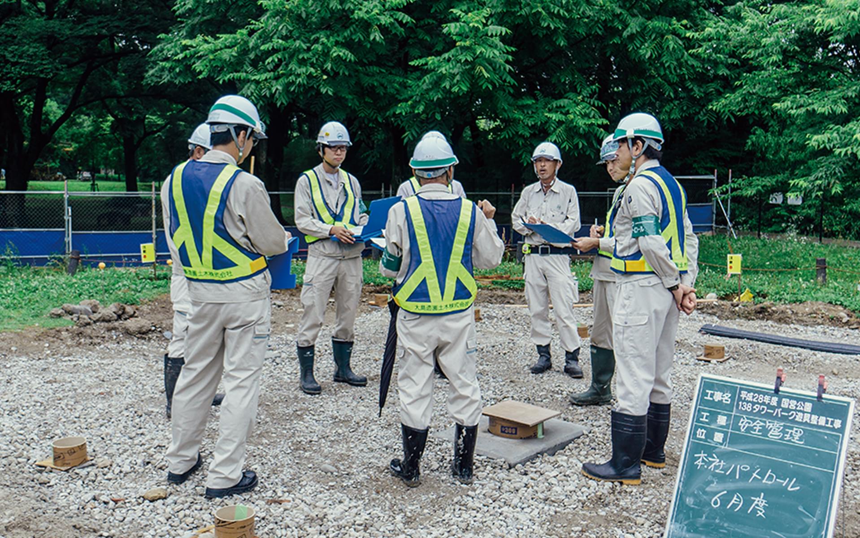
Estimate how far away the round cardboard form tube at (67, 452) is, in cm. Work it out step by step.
Edges: (52, 452), (87, 452)
Physical size ≈ 22.0 cm
Apparent size = 87 - 52 = 35 px
Focal length ≈ 730 px
Depth = focal length × physical size / apparent size = 730 × 22.0 / 35 = 458.9 cm
